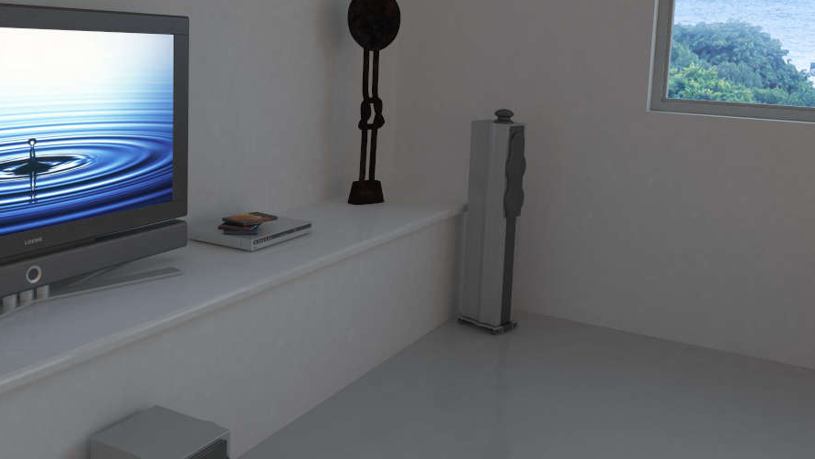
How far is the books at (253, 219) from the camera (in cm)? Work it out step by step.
Edge pixels: (224, 224), (274, 215)
Actual size ≈ 21.9 cm
Size in pixels = √((274 − 224)² + (224 − 215)²) = 51 px
Focal length ≈ 810 px
Depth = focal length × actual size / size in pixels = 810 × 21.9 / 51 = 347.8 cm
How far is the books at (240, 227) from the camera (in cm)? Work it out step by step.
Edge pixels: (218, 226), (259, 227)
Actual size ≈ 17.2 cm
Size in pixels = √((259 − 218)² + (227 − 226)²) = 41 px
Depth = focal length × actual size / size in pixels = 810 × 17.2 / 41 = 339.8 cm
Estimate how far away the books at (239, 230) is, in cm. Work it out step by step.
Edge pixels: (223, 232), (258, 230)
Actual size ≈ 14.8 cm
Size in pixels = √((258 − 223)² + (232 − 230)²) = 35 px
Depth = focal length × actual size / size in pixels = 810 × 14.8 / 35 = 342.5 cm
